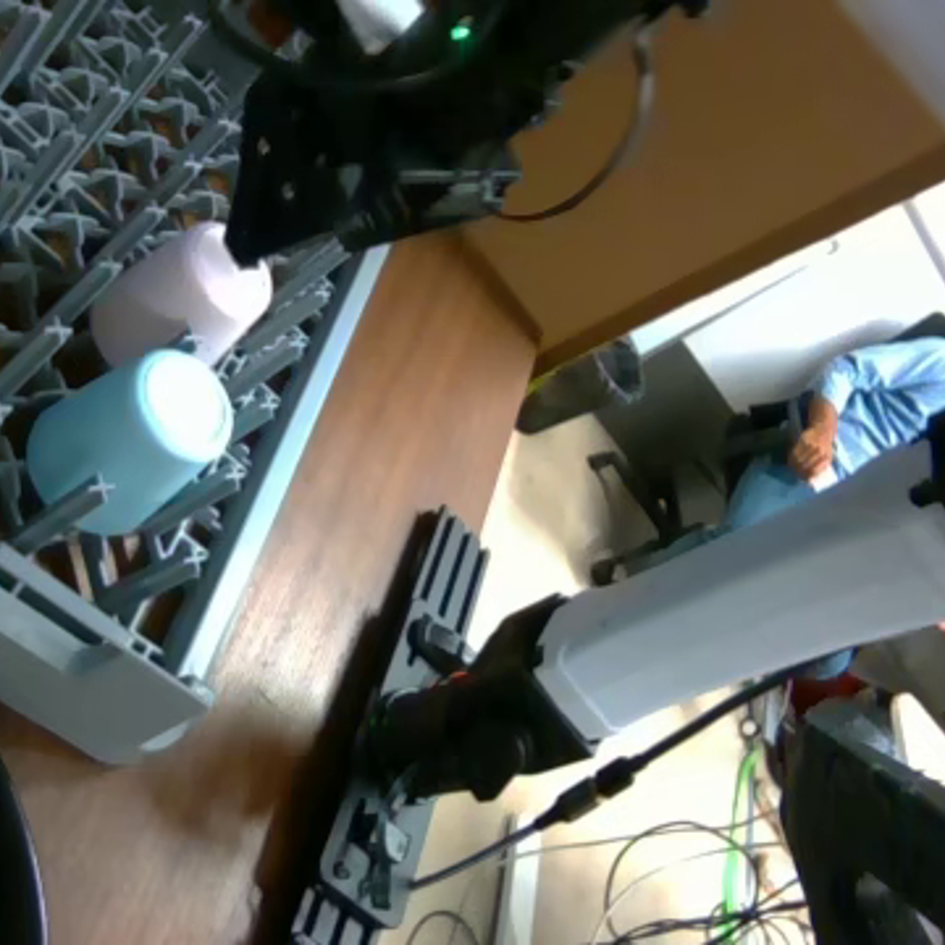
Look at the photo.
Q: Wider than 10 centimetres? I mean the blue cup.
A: nope
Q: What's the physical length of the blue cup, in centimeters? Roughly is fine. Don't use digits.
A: ten centimetres
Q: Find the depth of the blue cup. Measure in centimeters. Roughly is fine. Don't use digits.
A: thirty-eight centimetres
